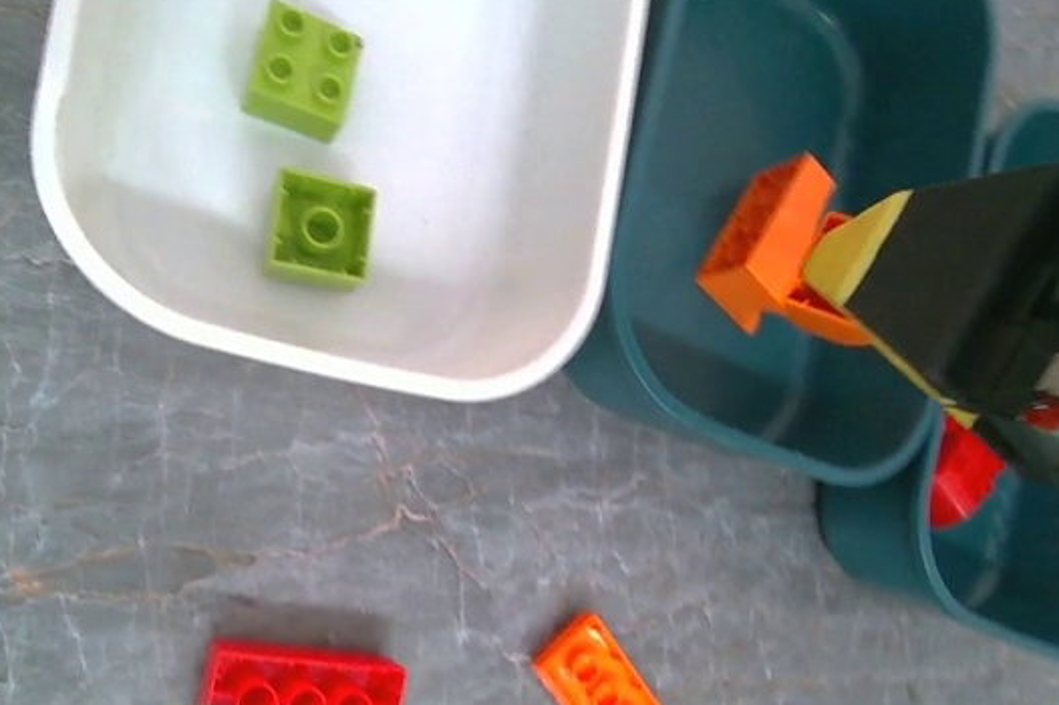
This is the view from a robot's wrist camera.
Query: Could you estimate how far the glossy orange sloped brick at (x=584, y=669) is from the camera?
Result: 32 centimeters.
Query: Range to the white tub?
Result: 30 centimeters.
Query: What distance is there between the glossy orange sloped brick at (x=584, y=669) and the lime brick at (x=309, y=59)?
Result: 24 centimeters.
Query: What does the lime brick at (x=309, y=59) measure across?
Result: 3 centimeters.
